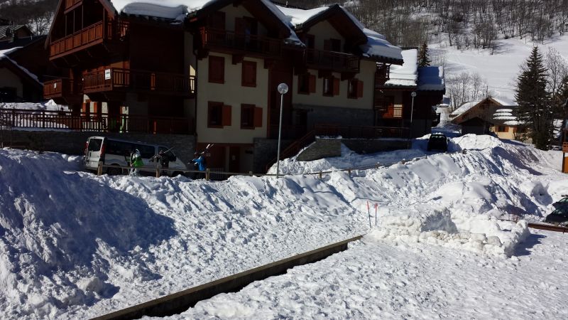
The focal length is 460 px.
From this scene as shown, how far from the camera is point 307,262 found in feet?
40.6

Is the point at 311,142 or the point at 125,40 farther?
the point at 311,142

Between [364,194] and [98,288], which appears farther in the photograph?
[364,194]

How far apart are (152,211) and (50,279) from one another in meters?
4.33

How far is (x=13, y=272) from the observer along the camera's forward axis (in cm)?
894

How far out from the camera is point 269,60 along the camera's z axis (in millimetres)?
27984

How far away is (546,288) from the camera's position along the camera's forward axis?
35.4 feet

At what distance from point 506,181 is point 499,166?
7.49 meters

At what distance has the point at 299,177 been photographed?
65.2 ft

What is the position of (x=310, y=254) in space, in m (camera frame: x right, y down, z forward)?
(0.72, 2.57, 12.47)

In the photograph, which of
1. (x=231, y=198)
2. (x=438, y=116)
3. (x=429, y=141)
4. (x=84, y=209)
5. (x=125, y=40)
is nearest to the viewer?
(x=84, y=209)

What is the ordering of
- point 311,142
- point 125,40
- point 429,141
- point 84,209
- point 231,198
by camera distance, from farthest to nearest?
1. point 429,141
2. point 311,142
3. point 125,40
4. point 231,198
5. point 84,209

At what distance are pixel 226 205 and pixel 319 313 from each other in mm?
7503

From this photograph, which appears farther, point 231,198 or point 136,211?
point 231,198

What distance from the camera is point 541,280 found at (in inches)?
446

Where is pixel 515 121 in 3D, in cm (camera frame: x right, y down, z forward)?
(3561, -585, 7075)

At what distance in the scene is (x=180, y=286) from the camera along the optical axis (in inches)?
404

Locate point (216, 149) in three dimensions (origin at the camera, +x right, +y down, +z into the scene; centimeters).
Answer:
(-403, -61, 2730)

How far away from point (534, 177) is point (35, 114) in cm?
3129

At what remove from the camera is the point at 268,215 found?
1587cm

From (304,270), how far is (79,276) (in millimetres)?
5018

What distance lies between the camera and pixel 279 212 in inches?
648

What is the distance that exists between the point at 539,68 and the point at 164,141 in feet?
215
